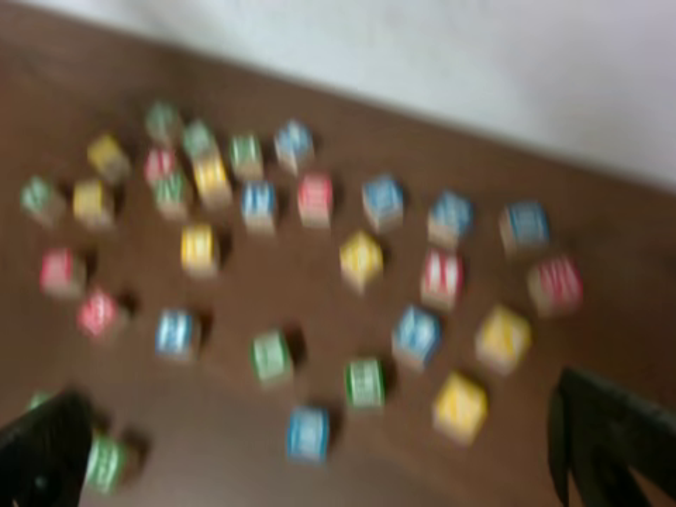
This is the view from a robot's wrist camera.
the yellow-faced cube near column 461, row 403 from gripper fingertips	30.4 cm.
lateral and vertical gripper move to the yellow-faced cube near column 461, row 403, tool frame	12.0 cm right, 18.8 cm down.
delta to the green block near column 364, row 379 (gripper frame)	4.5 cm right, 18.2 cm down, 22.9 cm forward.
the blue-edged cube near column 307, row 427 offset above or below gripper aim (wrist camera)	20.9 cm down.
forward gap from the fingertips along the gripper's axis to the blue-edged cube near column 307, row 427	20.3 cm.
